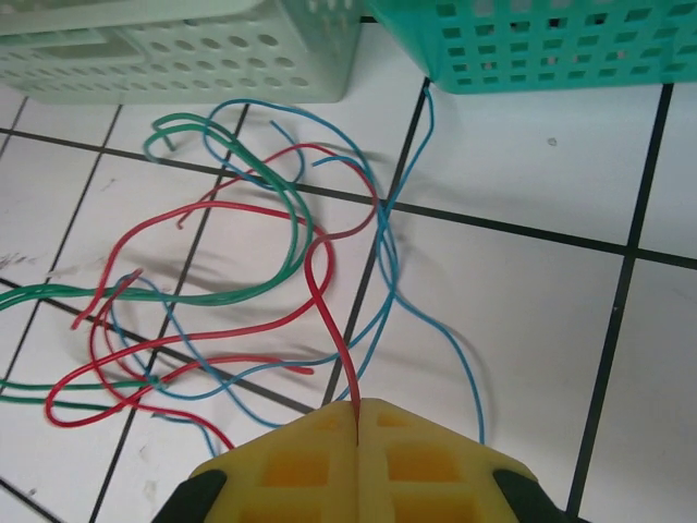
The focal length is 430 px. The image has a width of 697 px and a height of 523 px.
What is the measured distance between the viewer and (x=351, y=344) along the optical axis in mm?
190

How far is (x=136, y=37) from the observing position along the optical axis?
0.622 ft

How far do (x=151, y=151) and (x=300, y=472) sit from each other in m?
0.243

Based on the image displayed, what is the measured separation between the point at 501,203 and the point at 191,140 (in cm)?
17.8

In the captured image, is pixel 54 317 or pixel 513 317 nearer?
pixel 513 317

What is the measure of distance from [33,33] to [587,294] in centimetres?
26.9

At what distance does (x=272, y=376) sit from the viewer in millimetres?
200

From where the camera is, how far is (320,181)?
0.708 feet

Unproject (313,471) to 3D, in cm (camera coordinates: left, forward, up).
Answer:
(0.6, 7.0, -3.3)

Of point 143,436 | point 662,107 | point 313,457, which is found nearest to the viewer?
point 313,457

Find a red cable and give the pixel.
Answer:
(316, 272)

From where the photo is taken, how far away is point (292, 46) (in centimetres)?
17.7

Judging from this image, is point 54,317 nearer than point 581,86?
No

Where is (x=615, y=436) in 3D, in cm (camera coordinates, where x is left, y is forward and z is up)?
(-9.5, 15.1, -6.0)

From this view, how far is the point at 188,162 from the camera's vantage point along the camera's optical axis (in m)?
0.248

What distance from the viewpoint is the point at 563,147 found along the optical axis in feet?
0.591

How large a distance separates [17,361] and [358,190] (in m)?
0.229

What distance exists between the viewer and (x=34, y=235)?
0.913 feet
